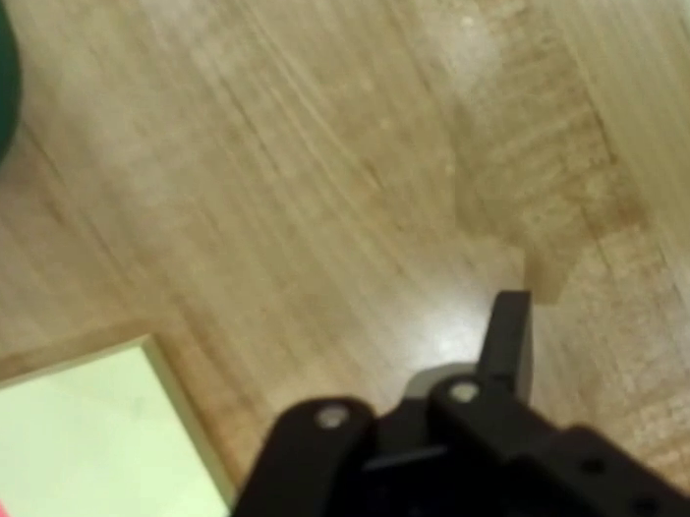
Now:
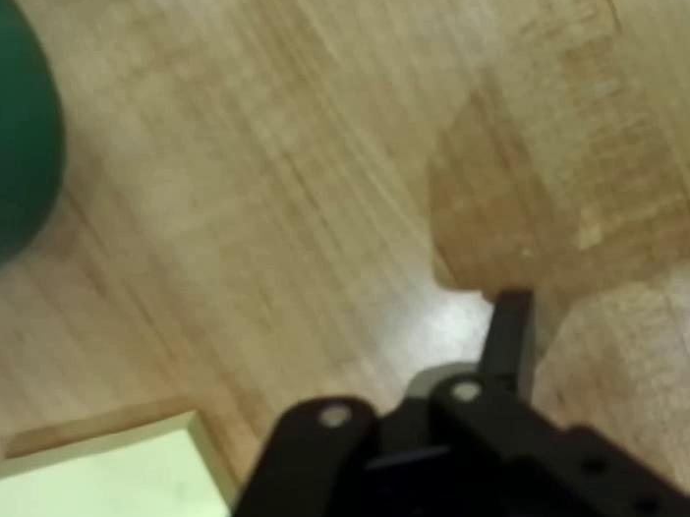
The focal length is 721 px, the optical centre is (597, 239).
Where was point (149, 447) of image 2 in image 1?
[106, 366]
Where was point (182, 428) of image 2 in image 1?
[137, 347]
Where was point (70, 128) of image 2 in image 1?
[24, 63]
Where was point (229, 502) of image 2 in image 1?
[185, 418]
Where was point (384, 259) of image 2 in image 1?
[320, 179]
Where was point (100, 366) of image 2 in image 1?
[60, 292]
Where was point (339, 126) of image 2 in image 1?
[272, 53]
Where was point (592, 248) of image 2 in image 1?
[510, 161]
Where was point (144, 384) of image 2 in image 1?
[102, 309]
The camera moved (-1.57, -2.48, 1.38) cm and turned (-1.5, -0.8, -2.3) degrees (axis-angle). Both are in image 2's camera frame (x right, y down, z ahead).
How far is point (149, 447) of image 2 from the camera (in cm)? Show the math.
Same point in image 1: (106, 366)
Lens distortion: small
Without the rotation = (106, 366) rotated by (1.5, 0.8, 2.3) degrees = (118, 326)
Shift in y = 326 − 447 = -121 px
Pixels from centre = 326 − 239 = 87 px
Depth = (focal length × move down − pixels from centre × move ahead) / shift = (721 × (-2.48) − 87 × 1.38) / (-121) = (-1788.08 − 120.06) / (-121) = -1908.14 / (-121) = 15.8 cm
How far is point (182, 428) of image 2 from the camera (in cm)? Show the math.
Same point in image 1: (137, 347)
Lens distortion: small
Without the rotation = (137, 347) rotated by (1.5, 0.8, 2.3) degrees = (149, 309)
Shift in y = 309 − 428 = -119 px
Pixels from centre = 309 − 239 = 70 px
Depth = (focal length × move down − pixels from centre × move ahead) / shift = (721 × (-2.48) − 70 × 1.38) / (-119) = (-1788.08 − 96.6) / (-119) = -1884.68 / (-119) = 15.8 cm
